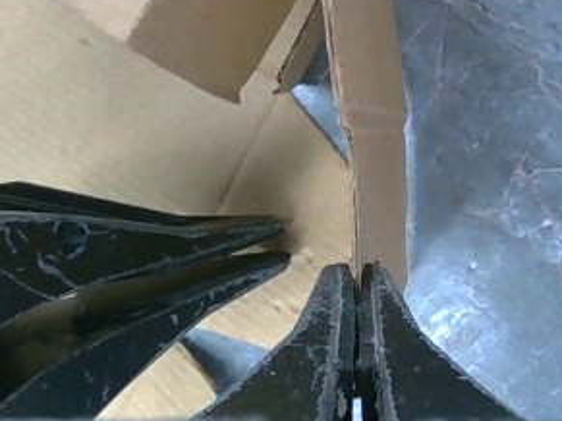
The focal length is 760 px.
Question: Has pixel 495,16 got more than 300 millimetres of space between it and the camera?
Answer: no

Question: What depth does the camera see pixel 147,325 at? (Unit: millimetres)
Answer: 184 millimetres.

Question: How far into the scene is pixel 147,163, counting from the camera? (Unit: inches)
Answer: It's roughly 9.7 inches from the lens.

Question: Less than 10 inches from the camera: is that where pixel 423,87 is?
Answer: yes

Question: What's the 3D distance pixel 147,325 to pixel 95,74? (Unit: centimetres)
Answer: roughly 9.9 centimetres

